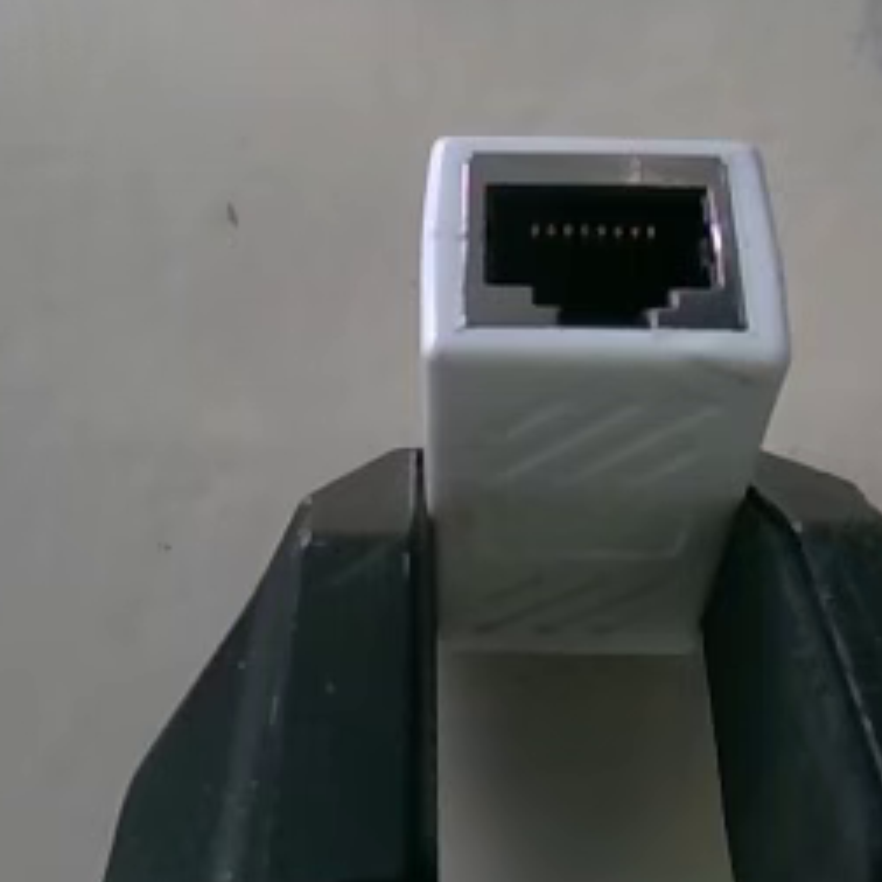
1 cm wide hole, the small white boxy plastic coupler pass or not
1) No 2) Yes
1
The small white boxy plastic coupler — depth?
1) 8 cm 2) 4 cm
1
